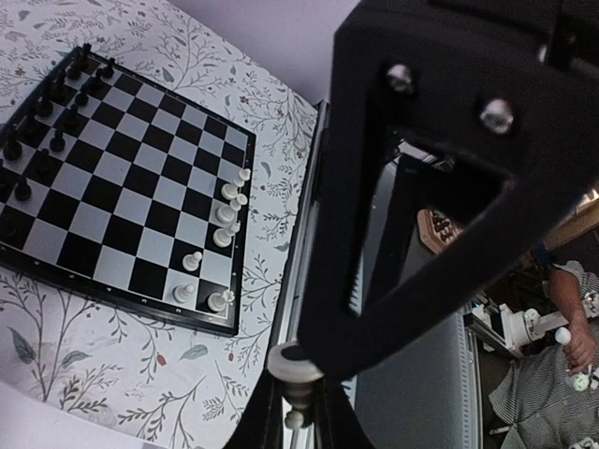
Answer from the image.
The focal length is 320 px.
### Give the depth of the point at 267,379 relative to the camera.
About 8.0 centimetres.

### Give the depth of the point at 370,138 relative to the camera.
About 6.5 centimetres.

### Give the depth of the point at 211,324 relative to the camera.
About 27.1 centimetres.

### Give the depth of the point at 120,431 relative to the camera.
About 18.5 centimetres.

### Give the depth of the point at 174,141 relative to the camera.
About 33.7 centimetres.

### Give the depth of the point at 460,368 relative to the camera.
About 55.6 centimetres.

